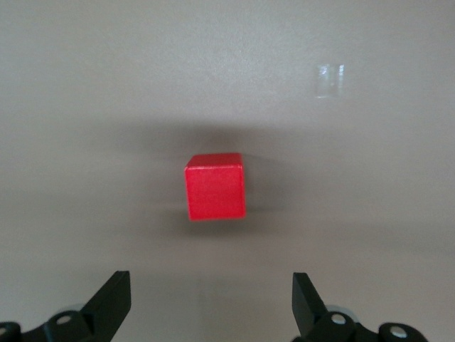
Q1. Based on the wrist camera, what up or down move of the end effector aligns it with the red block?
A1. 5.3 centimeters up

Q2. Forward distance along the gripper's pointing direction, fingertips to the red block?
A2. 8.1 centimeters

